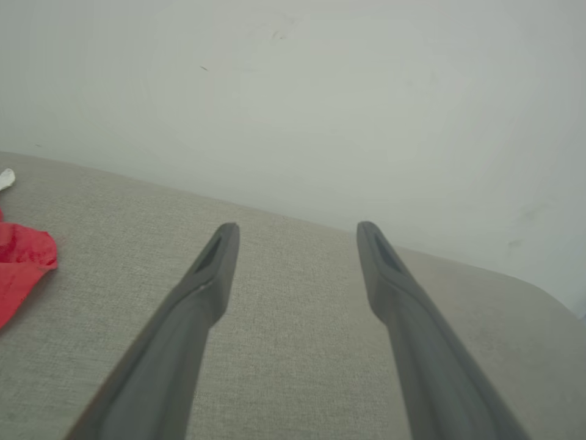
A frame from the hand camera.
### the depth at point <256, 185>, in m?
It's about 0.628 metres away.

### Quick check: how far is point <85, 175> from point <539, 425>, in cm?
It comes to 61.2 centimetres.

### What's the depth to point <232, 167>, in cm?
I'd estimate 60.5 centimetres.

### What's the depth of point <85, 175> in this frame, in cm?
Depth: 41.6 centimetres.

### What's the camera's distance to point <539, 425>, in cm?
Its depth is about 28.2 centimetres.

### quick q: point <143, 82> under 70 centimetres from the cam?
Yep.

